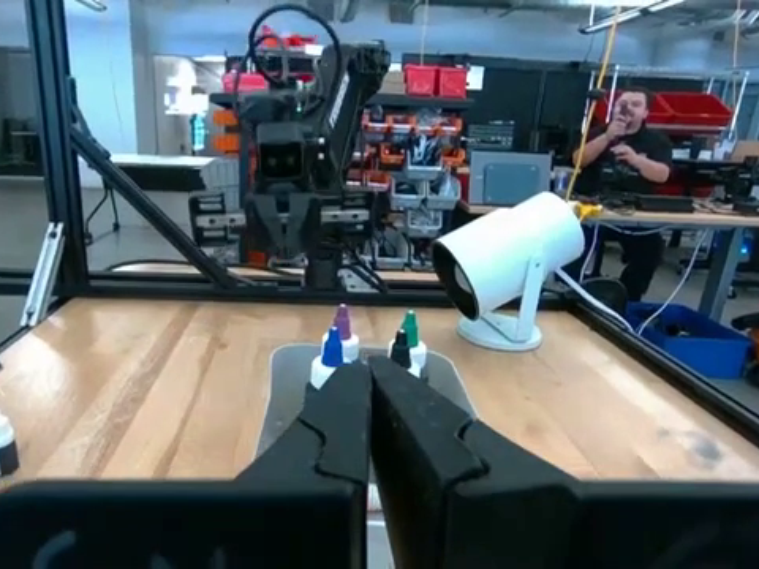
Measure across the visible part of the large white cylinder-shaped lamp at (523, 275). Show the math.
Real size ≈ 15.7 cm
Edges: (454, 302), (581, 254)
Size in pixels = sqrt((581 - 454)^2 + (302 - 254)^2) = 136 px
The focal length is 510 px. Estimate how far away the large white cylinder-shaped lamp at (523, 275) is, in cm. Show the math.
Depth = focal length * real size / size in pixels = 510 * 15.7 / 136 = 58.9 cm
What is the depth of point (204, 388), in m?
0.505
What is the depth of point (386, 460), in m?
0.086
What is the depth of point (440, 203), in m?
2.253
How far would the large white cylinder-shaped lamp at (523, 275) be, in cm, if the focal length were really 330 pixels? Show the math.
Depth = focal length * real size / size in pixels = 330 * 15.7 / 136 = 38.1 cm
